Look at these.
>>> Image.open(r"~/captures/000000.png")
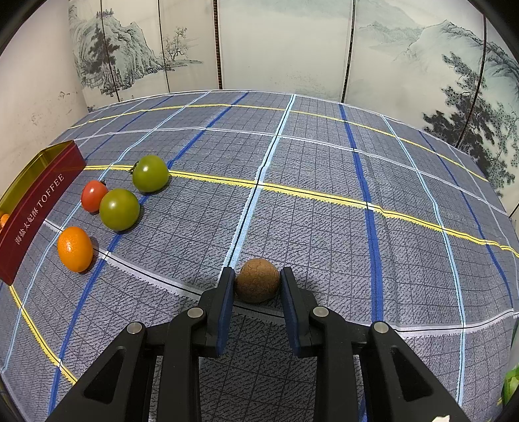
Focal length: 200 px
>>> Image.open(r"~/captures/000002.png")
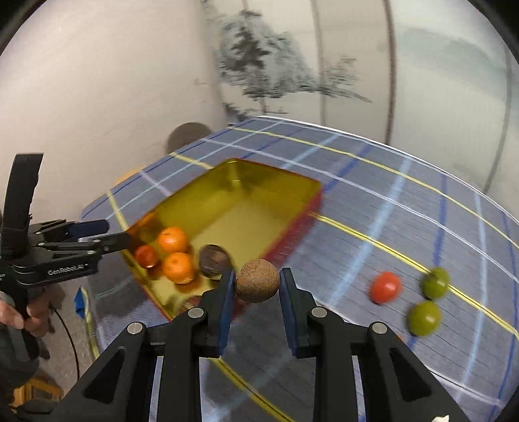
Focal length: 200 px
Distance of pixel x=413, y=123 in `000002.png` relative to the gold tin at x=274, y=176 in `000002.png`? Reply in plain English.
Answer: Straight line: 696 millimetres.
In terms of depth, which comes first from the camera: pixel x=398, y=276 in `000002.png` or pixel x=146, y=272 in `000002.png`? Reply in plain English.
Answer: I'd say pixel x=398, y=276 in `000002.png`.
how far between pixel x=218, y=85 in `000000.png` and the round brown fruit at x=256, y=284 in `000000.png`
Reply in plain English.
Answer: I get 884 millimetres.
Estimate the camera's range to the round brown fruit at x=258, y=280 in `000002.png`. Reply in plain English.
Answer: 105 millimetres, roughly.
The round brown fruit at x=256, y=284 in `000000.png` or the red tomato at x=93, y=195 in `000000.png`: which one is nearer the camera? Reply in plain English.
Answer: The closer one is the round brown fruit.
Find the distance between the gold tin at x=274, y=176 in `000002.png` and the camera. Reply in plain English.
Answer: The depth is 310 millimetres.
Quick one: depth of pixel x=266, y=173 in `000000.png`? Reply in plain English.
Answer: Close to 199 millimetres.
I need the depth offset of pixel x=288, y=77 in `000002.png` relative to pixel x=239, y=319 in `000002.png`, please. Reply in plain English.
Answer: Depth difference is 895 millimetres.
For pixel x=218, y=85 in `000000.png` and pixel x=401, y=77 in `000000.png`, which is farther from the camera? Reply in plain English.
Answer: I think pixel x=218, y=85 in `000000.png`.
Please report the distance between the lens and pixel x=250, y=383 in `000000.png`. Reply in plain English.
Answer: Pixel x=250, y=383 in `000000.png` sits about 81 millimetres away.
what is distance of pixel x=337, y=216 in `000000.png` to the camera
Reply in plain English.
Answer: I'd estimate 162 millimetres.
